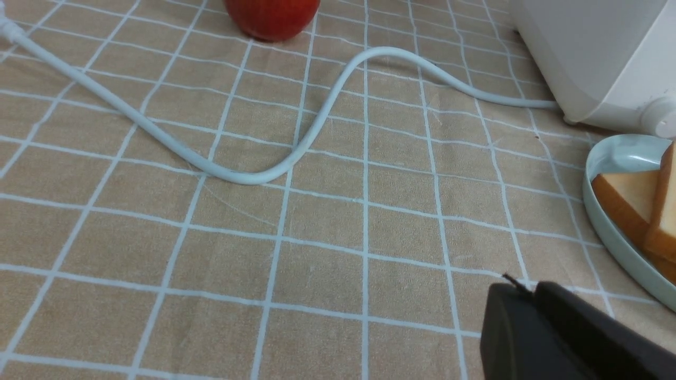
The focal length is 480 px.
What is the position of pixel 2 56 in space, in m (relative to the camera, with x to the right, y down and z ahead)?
(-0.196, -0.081, 0.276)

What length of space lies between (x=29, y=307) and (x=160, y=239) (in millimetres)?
57

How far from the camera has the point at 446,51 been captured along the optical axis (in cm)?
44.6

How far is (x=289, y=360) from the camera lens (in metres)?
0.196

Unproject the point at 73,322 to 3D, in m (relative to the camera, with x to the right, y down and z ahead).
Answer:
(-0.101, 0.048, 0.181)

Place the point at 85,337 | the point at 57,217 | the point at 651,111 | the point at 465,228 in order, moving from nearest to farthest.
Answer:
1. the point at 85,337
2. the point at 57,217
3. the point at 465,228
4. the point at 651,111

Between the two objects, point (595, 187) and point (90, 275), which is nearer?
point (90, 275)

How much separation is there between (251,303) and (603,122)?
31.8cm

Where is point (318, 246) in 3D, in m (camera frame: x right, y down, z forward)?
(-0.012, 0.026, 0.244)

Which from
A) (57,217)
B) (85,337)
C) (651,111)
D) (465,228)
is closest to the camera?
(85,337)

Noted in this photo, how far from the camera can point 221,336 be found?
0.639 ft

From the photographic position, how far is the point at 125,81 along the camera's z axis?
292 millimetres

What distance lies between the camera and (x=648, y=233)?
0.978ft

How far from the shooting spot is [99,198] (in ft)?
0.738

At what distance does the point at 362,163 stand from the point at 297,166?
4.4cm

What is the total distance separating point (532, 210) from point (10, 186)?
295 mm

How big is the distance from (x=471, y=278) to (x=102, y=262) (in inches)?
7.16

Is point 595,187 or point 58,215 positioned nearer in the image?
point 58,215

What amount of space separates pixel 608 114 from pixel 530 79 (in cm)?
9.7

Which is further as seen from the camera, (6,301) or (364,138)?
(364,138)

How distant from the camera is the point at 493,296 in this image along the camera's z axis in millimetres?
113

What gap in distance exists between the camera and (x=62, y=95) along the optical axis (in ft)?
0.876

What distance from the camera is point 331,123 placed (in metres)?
0.321
